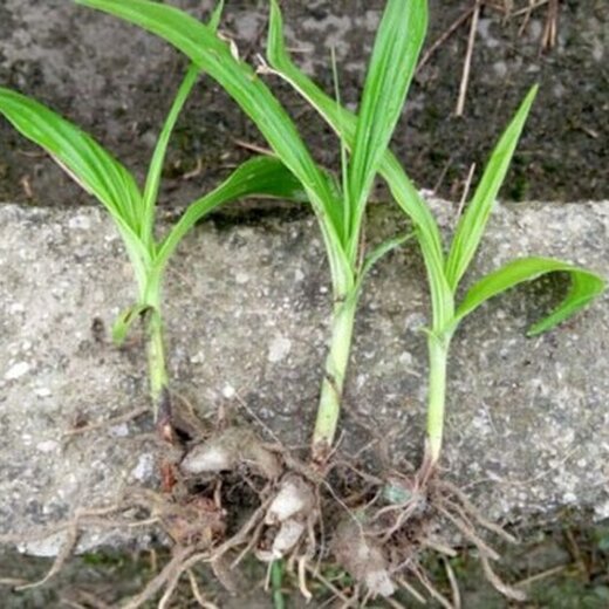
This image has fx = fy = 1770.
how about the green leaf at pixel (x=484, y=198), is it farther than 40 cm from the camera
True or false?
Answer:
true
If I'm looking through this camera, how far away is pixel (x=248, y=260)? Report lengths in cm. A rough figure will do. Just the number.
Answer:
61
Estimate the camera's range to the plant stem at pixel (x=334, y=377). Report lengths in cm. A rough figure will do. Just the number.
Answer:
58
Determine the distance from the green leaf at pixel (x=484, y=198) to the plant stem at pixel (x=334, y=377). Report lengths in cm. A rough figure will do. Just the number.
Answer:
8
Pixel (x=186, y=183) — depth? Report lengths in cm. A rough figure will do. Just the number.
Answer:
66
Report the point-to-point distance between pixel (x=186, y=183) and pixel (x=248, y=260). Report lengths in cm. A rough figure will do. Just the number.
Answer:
7
